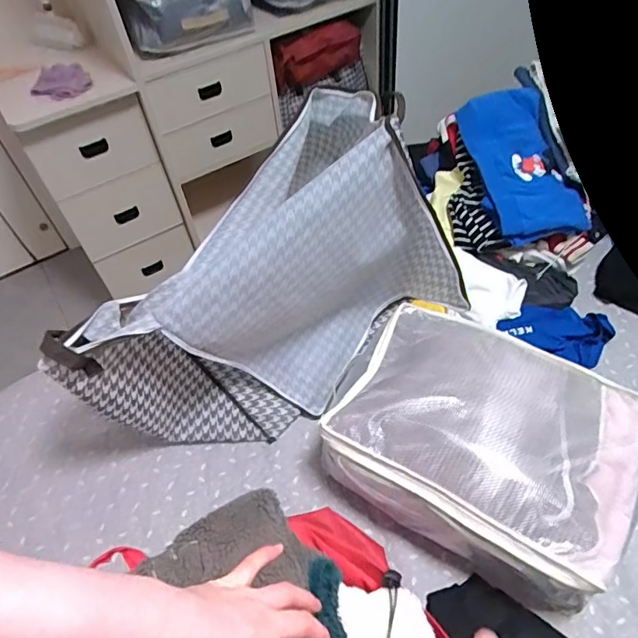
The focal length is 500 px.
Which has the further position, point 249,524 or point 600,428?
point 600,428

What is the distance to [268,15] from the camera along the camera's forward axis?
1.39m

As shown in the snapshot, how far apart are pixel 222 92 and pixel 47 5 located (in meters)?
0.55

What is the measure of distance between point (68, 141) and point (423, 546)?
1290 millimetres

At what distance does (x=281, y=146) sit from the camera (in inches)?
34.52

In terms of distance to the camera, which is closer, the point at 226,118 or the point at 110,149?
the point at 110,149

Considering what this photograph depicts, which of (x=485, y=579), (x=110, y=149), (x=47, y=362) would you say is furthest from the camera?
(x=110, y=149)

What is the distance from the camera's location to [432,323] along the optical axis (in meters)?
0.86

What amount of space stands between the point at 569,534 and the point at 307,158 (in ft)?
2.87

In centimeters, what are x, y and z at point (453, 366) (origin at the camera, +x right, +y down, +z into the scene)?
(21.0, 7.4, 78.0)

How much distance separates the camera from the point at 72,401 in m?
1.02

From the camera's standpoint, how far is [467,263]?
3.385ft

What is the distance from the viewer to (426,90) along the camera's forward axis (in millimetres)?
1696

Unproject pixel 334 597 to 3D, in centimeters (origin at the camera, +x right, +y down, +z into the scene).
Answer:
(1.3, 24.6, 43.8)

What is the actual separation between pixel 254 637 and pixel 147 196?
55.50 inches

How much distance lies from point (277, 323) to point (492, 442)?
380mm

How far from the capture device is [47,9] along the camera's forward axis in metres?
1.49

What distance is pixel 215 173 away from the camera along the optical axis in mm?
1692

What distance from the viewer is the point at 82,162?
137.8 cm

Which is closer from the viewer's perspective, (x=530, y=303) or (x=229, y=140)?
(x=530, y=303)

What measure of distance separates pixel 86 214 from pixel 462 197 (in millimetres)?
1097

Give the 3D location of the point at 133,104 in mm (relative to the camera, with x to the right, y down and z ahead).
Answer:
(-490, -566, 1314)

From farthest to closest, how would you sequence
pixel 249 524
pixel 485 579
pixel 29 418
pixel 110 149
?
pixel 110 149 → pixel 29 418 → pixel 485 579 → pixel 249 524
